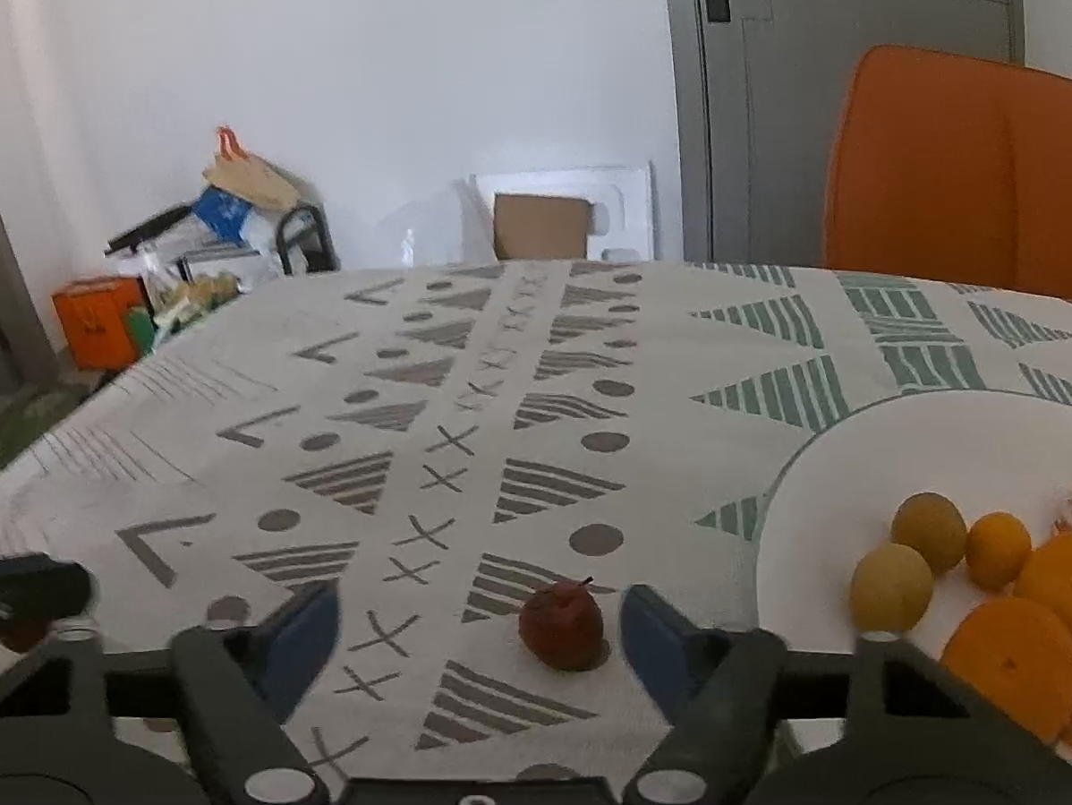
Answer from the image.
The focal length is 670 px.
**Question:** Working rightmost-first in the camera view, which should be grasped before the other, the small orange located at (997, 547) or the small red fruit located at (559, 624)?
**Answer:** the small orange

**Question:** Going by the picture, should the small orange located at (997, 547) be shifted left or right to make it more off-centre?
**Answer:** right

